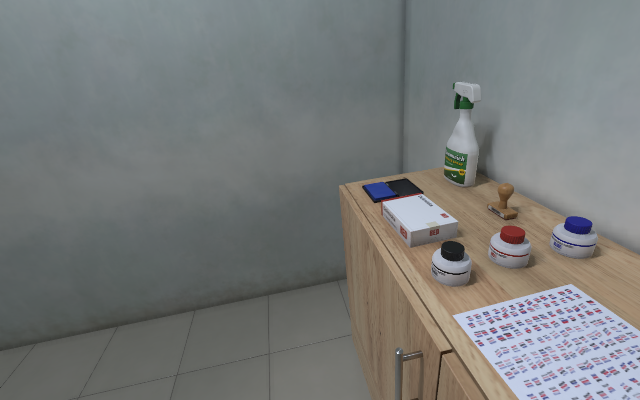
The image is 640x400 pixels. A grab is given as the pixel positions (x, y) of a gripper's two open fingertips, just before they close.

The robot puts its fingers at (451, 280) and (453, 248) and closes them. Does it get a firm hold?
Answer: Yes

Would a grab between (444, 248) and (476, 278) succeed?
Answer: Yes

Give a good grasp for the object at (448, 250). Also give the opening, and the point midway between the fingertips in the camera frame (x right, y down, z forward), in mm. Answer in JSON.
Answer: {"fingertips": [[425, 258], [478, 268]], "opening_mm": 82, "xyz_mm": [223, 108, 493]}

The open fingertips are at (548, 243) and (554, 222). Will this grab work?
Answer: No

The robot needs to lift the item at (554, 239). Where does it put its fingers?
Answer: [[546, 231], [604, 242]]

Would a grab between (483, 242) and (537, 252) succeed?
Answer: Yes

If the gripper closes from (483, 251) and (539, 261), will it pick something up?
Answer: No

